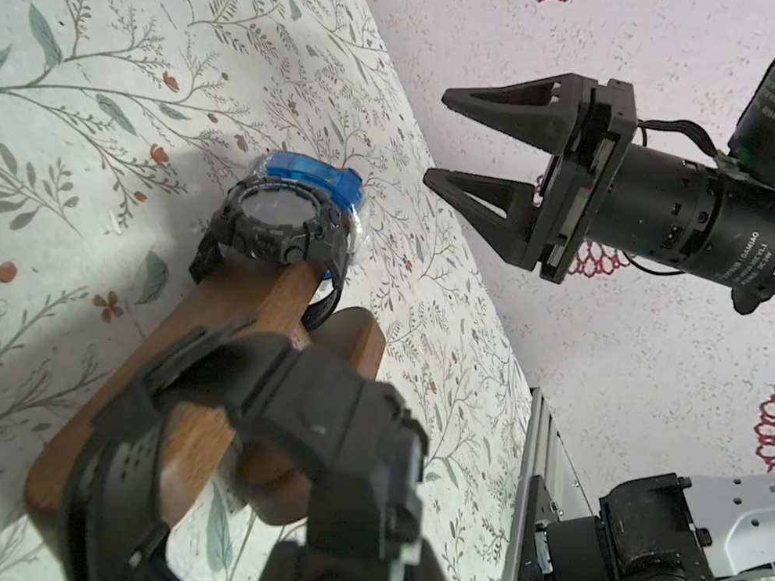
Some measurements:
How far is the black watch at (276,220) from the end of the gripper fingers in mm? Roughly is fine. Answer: 154 mm
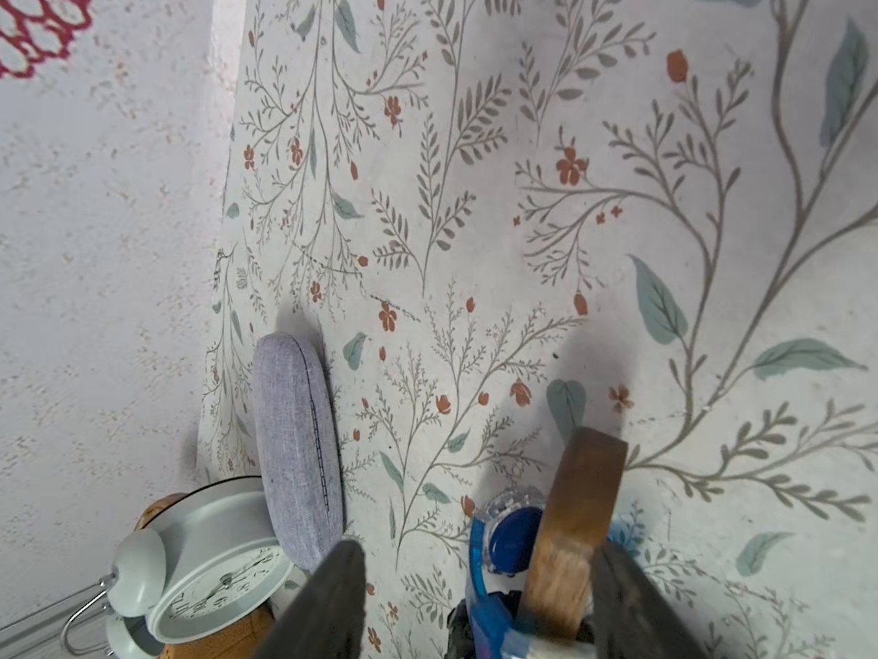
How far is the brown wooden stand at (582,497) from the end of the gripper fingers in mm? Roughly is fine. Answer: 54 mm
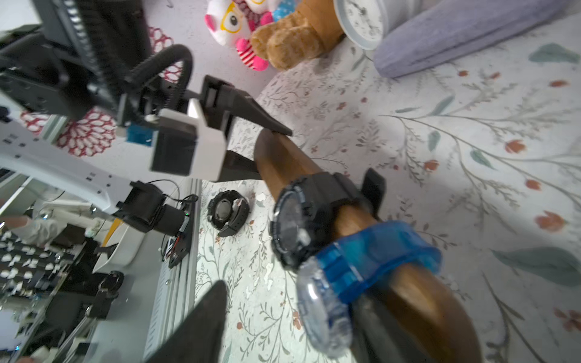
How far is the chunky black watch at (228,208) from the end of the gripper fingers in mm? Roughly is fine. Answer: 310 mm
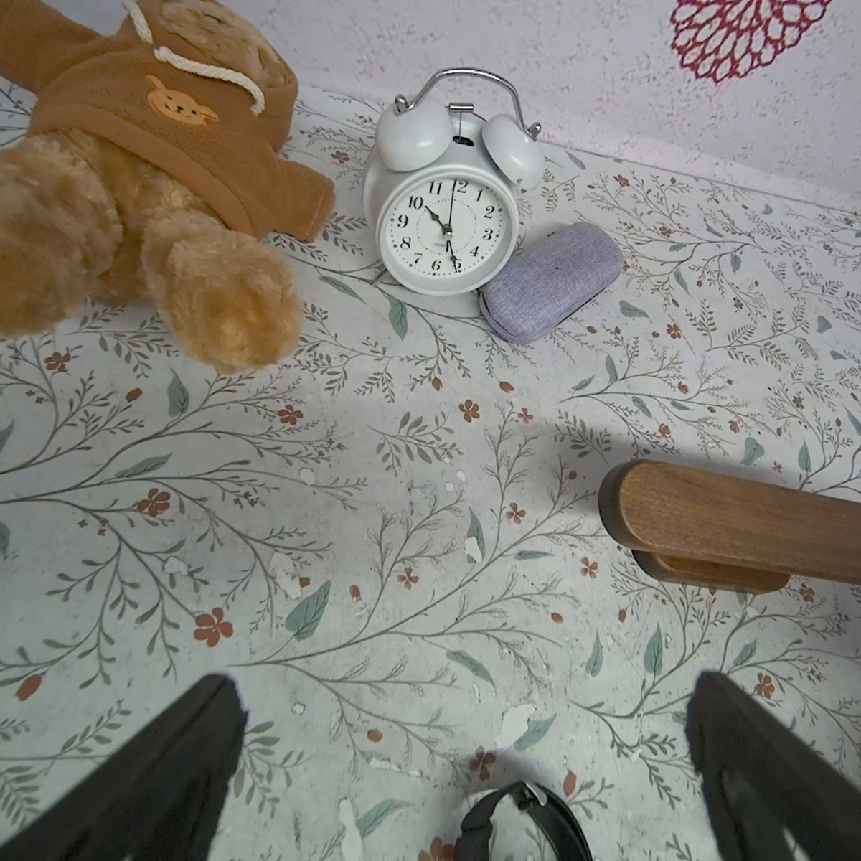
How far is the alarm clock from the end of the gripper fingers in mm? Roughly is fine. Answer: 278 mm
